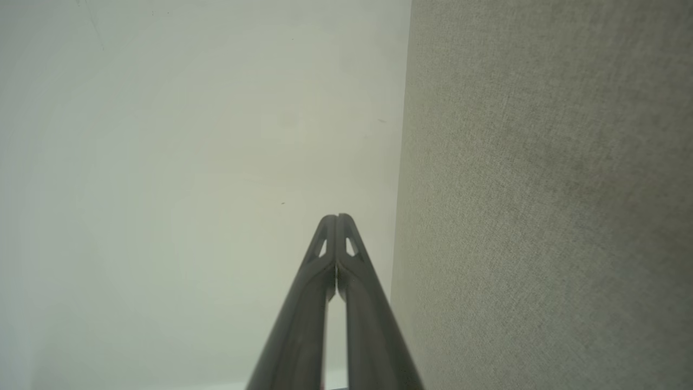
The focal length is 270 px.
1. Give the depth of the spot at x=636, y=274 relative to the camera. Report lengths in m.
Approx. 0.105m
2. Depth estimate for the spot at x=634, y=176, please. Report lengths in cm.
Approx. 10.2cm
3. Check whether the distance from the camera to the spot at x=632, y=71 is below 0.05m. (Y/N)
N
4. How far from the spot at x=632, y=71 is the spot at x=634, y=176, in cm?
Approx. 4.2cm
